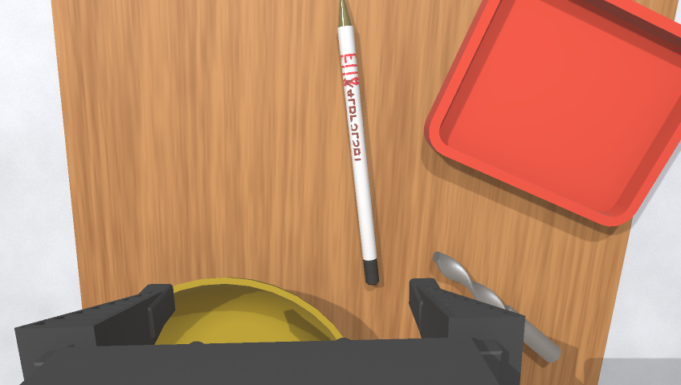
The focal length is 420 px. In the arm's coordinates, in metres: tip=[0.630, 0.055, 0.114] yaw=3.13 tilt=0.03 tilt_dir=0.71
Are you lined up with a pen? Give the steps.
Pen: pixel (357, 143)
Where the gripper would land: (307, 235)
Gap right in the picture ≈ 0.025 m
Gap up in the picture ≈ 0.047 m
Picture right, in the arm's axes = (cos(yaw), sin(yaw)) = (cos(3.13), sin(3.13)) = (-1.000, 0.012)
Picture up, in the arm's axes = (-sin(yaw), cos(yaw)) = (-0.012, -1.000)
Move = gap right × picture right + gap up × picture up = 0.025 × (-1.000, 0.012) + 0.047 × (-0.012, -1.000) = (-0.026, -0.047) m
New position = tip + move = (0.630, 0.055) + (-0.026, -0.047) = (0.604, 0.008) m
Distance to move = √((-0.026)² + (-0.047)²) = 0.054 m
Lined up (within 0.02 m)? 0.054 ≥ 0.02, so no
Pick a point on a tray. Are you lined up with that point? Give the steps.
Tray: pixel (564, 101)
Where the gripper would land: (307, 235)
Gap right in the picture ≈ 0.122 m
Gap up in the picture ≈ 0.064 m
Picture right, in the arm's axes = (cos(yaw), sin(yaw)) = (cos(3.13), sin(3.13)) = (-1.000, 0.012)
Picture up, in the arm's axes = (-sin(yaw), cos(yaw)) = (-0.012, -1.000)
Move = gap right × picture right + gap up × picture up = 0.122 × (-1.000, 0.012) + 0.064 × (-0.012, -1.000) = (-0.123, -0.063) m
New position = tip + move = (0.630, 0.055) + (-0.123, -0.063) = (0.507, -0.008) m
Distance to move = √((-0.123)² + (-0.063)²) = 0.138 m
Lined up (within 0.02 m)? 0.138 ≥ 0.02, so no
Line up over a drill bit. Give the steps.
Drill bit: pixel (490, 297)
Where the gripper would land: (307, 235)
Gap right in the picture ≈ 0.092 m
Gap up in the picture ≈ -0.032 m
Picture right, in the arm's axes = (cos(yaw), sin(yaw)) = (cos(3.13), sin(3.13)) = (-1.000, 0.012)
Picture up, in the arm's axes = (-sin(yaw), cos(yaw)) = (-0.012, -1.000)
Move = gap right × picture right + gap up × picture up = 0.092 × (-1.000, 0.012) + (-0.032) × (-0.012, -1.000) = (-0.092, 0.033) m
New position = tip + move = (0.630, 0.055) + (-0.092, 0.033) = (0.538, 0.088) m
Distance to move = √((-0.092)² + 0.033²) = 0.098 m
Lined up to begin with (within 0.02 m)? 0.098 ≥ 0.02, so no
